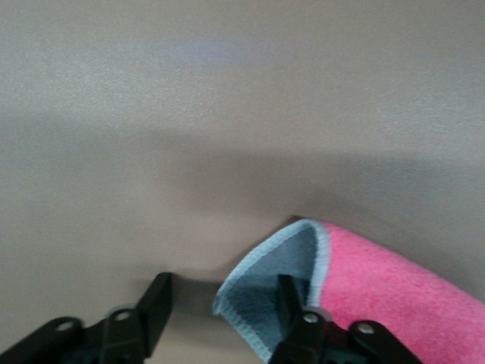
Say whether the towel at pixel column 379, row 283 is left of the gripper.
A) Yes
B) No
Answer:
B) No
